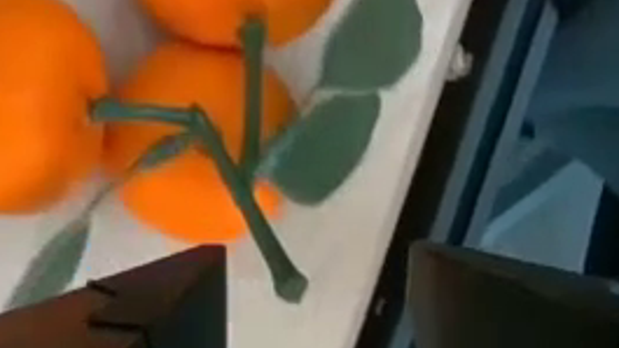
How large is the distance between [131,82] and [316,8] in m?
0.039

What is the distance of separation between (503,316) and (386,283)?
0.442 feet

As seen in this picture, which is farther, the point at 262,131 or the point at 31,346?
the point at 262,131

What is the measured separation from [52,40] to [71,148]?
0.061 feet

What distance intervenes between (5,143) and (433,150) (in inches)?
4.87

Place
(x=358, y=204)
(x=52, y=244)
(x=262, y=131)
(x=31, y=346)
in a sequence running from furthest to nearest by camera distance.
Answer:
(x=358, y=204), (x=52, y=244), (x=262, y=131), (x=31, y=346)

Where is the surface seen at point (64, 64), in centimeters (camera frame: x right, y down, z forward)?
(-4.2, -1.9, 12.7)

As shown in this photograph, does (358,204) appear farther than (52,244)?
Yes

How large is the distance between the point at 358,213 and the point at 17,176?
0.103 meters

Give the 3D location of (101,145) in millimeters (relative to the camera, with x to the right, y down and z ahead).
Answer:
(-39, -5, 139)

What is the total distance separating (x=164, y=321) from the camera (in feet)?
0.224

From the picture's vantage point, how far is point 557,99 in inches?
9.07

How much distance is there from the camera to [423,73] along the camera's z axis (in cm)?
20.6

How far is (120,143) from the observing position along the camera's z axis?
5.52 inches

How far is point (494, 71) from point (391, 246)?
56 millimetres

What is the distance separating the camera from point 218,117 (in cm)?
14.2

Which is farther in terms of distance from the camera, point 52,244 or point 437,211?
point 437,211

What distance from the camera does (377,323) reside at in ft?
0.703

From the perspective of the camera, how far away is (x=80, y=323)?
0.065 m

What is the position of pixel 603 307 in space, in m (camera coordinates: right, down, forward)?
(0.025, 0.011, 0.067)

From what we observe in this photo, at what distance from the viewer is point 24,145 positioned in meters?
0.122

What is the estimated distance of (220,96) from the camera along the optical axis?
0.470 ft

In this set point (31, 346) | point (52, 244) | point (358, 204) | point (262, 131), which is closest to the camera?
point (31, 346)
